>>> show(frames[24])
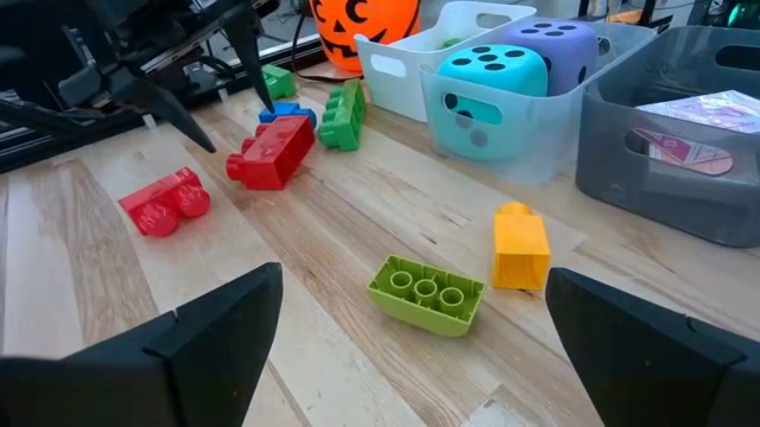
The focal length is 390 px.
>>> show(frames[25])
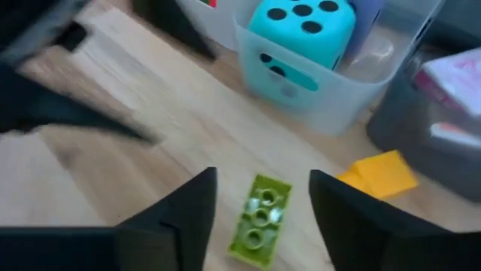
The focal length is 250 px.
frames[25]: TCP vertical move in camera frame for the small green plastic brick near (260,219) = down
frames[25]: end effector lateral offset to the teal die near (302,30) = right by 4 centimeters
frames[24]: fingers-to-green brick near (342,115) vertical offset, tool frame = up by 1 centimeter
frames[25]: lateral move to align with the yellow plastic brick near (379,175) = right by 10 centimeters
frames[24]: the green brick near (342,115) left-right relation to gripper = left
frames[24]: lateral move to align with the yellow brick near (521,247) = right by 7 centimeters
